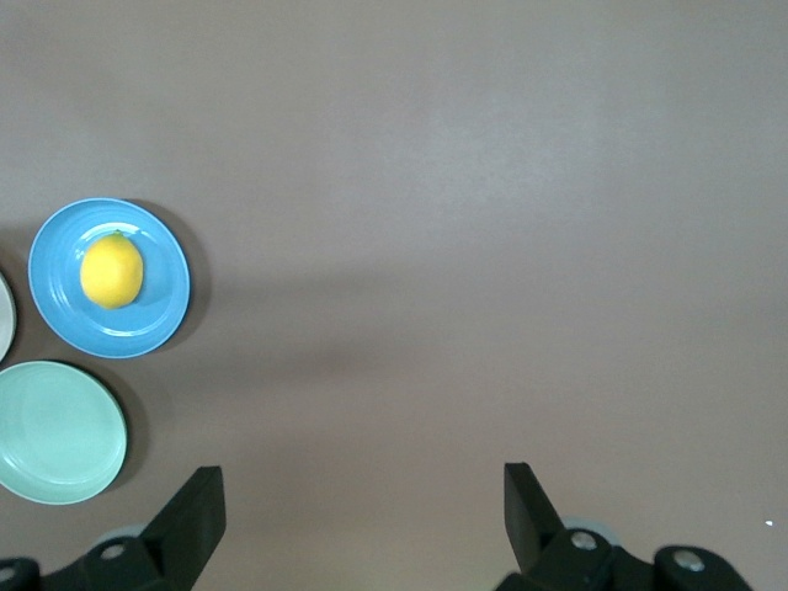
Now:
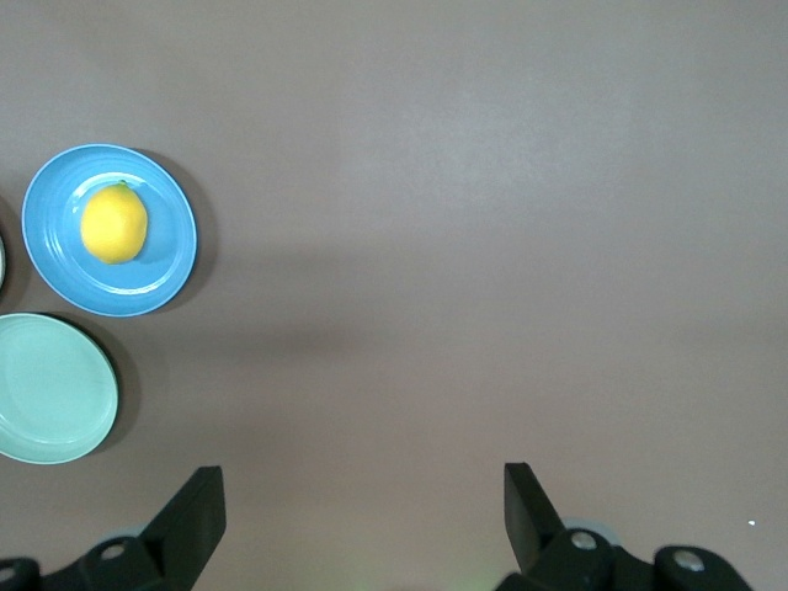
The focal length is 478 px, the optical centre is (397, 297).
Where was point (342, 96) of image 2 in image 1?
[317, 133]
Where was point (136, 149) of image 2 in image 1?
[128, 200]
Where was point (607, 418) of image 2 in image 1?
[605, 423]
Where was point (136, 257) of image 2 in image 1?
[134, 301]
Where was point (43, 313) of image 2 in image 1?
[53, 360]
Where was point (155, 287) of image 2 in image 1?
[155, 327]
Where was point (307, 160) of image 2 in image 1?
[288, 196]
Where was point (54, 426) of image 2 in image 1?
[69, 467]
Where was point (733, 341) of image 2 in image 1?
[724, 338]
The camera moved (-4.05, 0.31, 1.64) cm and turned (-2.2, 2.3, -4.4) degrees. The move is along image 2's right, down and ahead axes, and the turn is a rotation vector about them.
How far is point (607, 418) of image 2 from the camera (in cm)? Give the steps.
Same point in image 1: (605, 423)
Lens distortion: small
With the camera's turn undone = (605, 423) rotated by (2.2, -2.3, 4.4) degrees = (571, 416)
Shift in x = 571 − 607 = -36 px
Pixels from centre = 571 − 397 = 174 px
Depth = (focal length × move right − pixels from centre × move ahead) ÷ shift = (478 × (-4.05) − 174 × 1.64) ÷ (-36) = (-1935.9 − 285.36) ÷ (-36) = -2221.26 ÷ (-36) = 61.7 cm
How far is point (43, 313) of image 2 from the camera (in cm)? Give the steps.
Same point in image 1: (53, 360)
Lens distortion: small
With the camera's turn undone = (53, 360) rotated by (2.2, -2.3, 4.4) degrees = (21, 315)
Shift in x = 21 − 43 = -22 px
Pixels from centre = 21 − 397 = -376 px
Depth = (focal length × move right − pixels from centre × move ahead) ÷ shift = (478 × (-4.05) − (-376) × 1.64) ÷ (-22) = (-1935.9 − (-616.64)) ÷ (-22) = -1319.26 ÷ (-22) = 60.0 cm
